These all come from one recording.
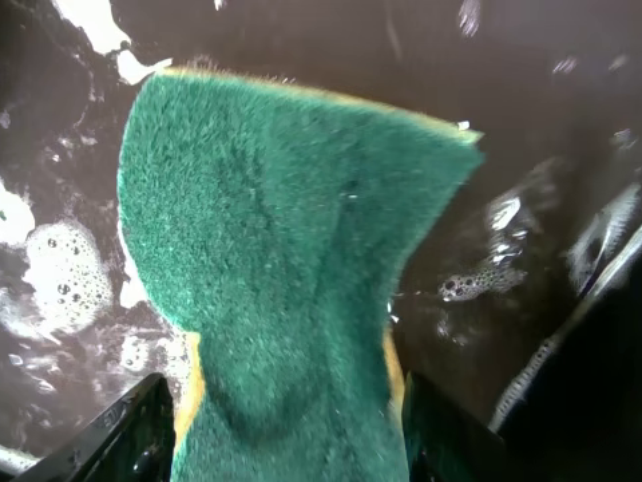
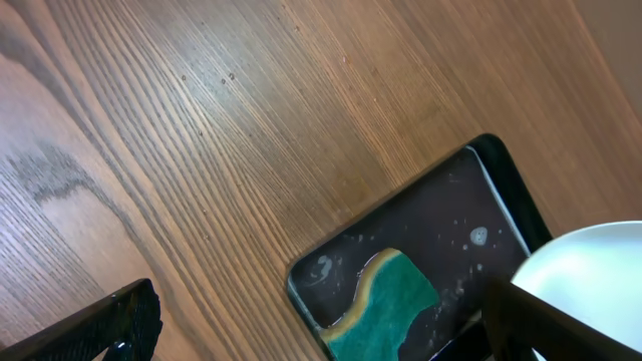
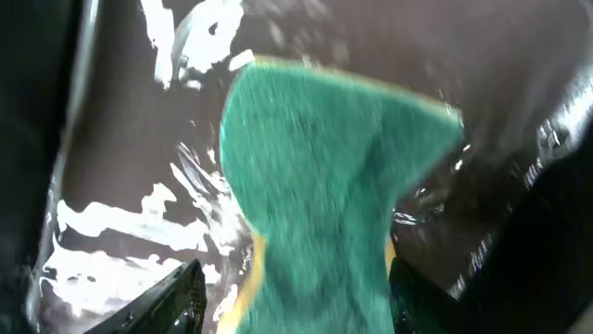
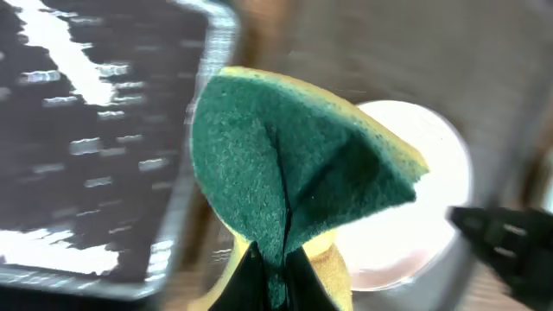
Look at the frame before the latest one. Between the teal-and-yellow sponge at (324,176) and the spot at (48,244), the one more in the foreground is the teal-and-yellow sponge at (324,176).
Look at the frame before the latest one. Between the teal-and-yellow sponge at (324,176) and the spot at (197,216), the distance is 6.1 centimetres.
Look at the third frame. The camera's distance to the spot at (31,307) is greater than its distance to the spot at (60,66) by 3.4 centimetres.
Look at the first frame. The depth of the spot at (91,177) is 10.3 centimetres.
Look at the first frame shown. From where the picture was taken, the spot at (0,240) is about 10.6 centimetres away.
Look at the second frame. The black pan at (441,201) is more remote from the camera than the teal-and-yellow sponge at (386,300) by 4.7 centimetres.
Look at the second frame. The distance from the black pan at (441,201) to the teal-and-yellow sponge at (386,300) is 12.4 centimetres.
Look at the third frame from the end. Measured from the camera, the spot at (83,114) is 27.1 centimetres away.
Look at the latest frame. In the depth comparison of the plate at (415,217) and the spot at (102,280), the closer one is the spot at (102,280).
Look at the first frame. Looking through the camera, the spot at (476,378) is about 13.1 centimetres away.
